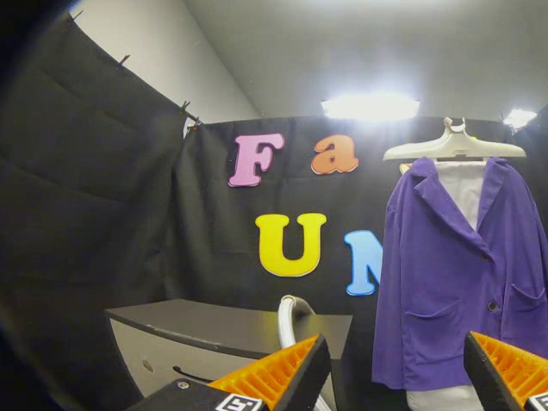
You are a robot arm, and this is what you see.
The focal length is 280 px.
1. The purple jacket at (458, 275) — depth, in cm?
44.3
2. Depth check: is point (405, 298) in front of the grey cabinet at (213, 340) from the camera's point of view?
No.
3. Does point (287, 109) fall at a range of less than 400 cm from the camera?
Yes.
4. How far away does point (349, 264) sit from the point where this was shot, in cm?
103.0
5. What depth does the camera see point (283, 256) at, in cm?
112.4
6. Quick one: depth of point (270, 38), in cm?
214.8
